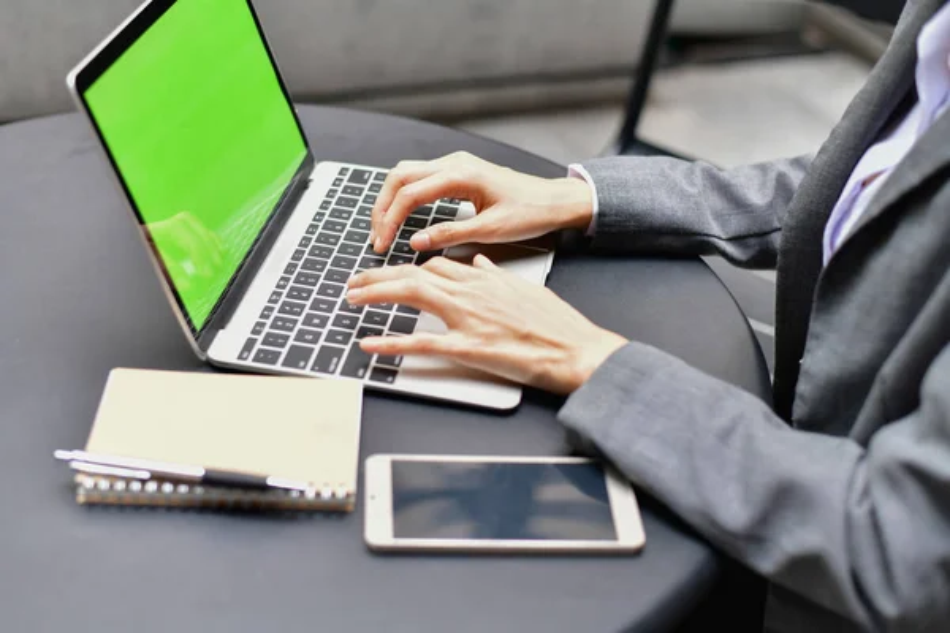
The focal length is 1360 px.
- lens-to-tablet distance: 86.9 centimeters.
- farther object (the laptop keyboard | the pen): The laptop keyboard.
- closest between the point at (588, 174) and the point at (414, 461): The point at (414, 461).
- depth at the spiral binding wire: 85.8 centimeters.
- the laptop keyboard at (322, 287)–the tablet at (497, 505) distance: 24.5 centimeters.
